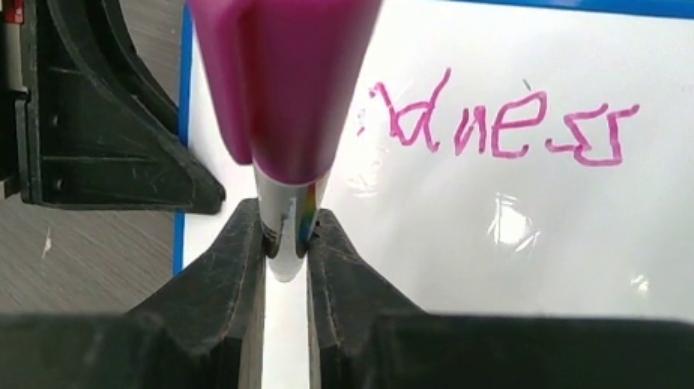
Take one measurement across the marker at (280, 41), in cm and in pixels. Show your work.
True size ≈ 1.6 cm
Edge pixels: (193, 14), (359, 66)
Size in the image = √((359 - 193)² + (66 - 14)²) = 174 px
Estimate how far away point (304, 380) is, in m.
0.266
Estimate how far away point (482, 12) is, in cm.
19.6
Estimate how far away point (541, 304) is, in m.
0.197
